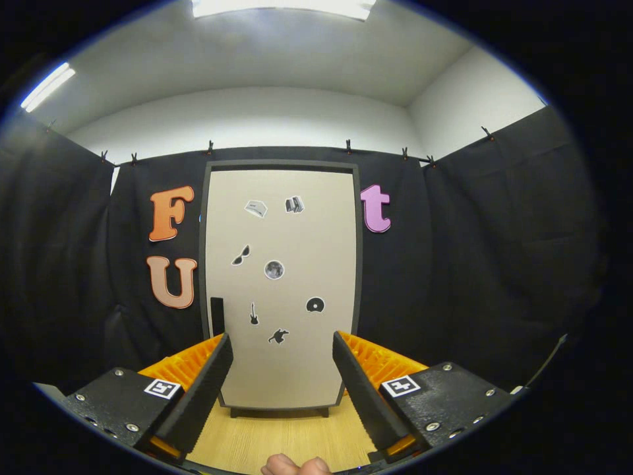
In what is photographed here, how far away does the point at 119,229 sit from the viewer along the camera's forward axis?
879 millimetres

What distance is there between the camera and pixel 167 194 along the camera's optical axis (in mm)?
961

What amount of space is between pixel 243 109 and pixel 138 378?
7.000ft

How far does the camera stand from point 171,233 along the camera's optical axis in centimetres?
95.6

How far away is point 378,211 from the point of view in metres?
1.18

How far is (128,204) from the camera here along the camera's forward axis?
91.1 cm

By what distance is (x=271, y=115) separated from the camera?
1590 mm

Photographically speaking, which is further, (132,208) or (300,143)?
(300,143)

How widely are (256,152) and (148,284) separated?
41.67 inches

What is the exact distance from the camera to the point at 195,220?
3.256 feet

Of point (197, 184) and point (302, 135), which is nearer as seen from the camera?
point (197, 184)

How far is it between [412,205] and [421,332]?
84.9 cm

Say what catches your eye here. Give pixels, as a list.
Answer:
- dark handle (217,315)
- tall shoe cabinet (280,284)

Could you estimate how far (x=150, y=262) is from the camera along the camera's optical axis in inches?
35.52

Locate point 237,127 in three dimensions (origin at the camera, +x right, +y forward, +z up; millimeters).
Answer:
(-619, 1495, 1065)

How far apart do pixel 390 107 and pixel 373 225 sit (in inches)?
71.49

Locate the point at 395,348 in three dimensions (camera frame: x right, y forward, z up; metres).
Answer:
(0.492, 1.055, -0.731)
